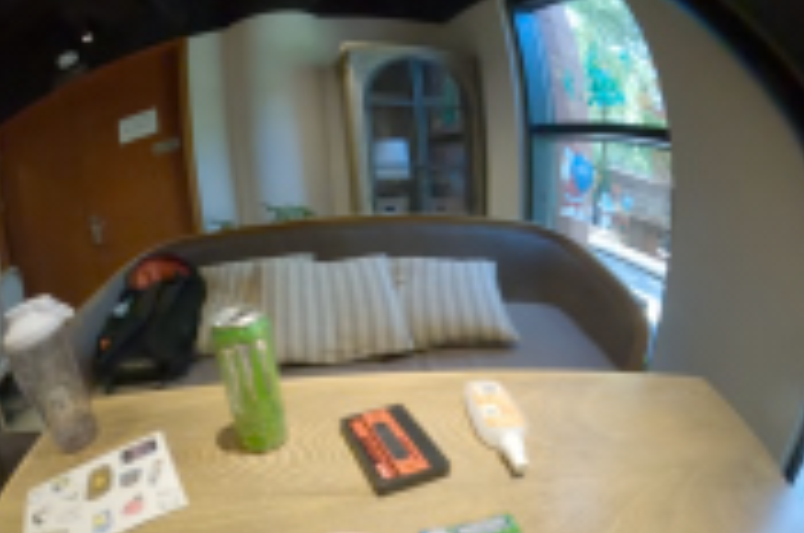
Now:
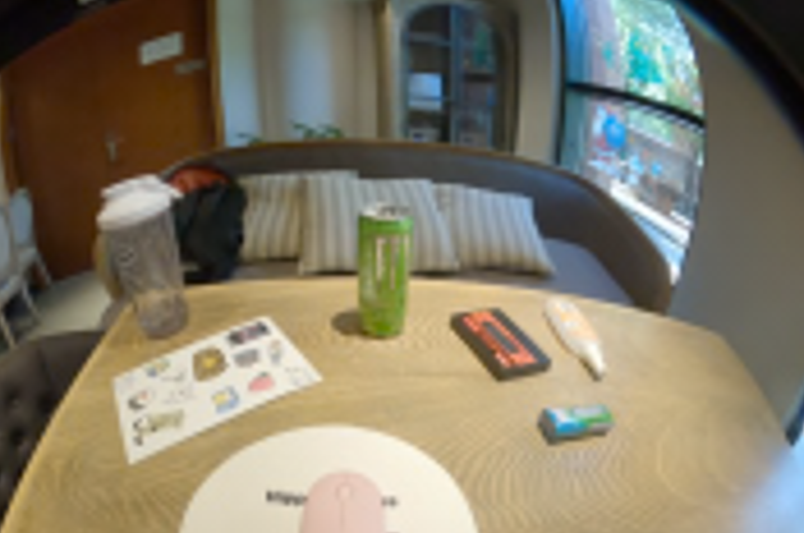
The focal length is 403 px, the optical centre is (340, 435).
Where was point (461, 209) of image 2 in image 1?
[417, 283]
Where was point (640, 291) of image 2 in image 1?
[615, 347]
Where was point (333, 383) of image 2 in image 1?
[197, 507]
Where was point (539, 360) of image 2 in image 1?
[435, 464]
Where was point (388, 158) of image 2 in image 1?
[344, 236]
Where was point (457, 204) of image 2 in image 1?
[413, 278]
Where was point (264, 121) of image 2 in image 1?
[239, 202]
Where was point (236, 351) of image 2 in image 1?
[123, 470]
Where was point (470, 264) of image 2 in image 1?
[426, 342]
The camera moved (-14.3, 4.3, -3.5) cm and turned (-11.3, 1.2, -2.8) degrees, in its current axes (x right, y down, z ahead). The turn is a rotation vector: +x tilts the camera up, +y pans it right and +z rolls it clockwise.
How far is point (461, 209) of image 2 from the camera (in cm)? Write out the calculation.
Same point in image 1: (417, 283)
Lens distortion: too large to triangulate
Depth ≈ 109.0 cm
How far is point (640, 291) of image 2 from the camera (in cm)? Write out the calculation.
Same point in image 1: (615, 347)
Lens distortion: too large to triangulate
Depth ≈ 93.3 cm
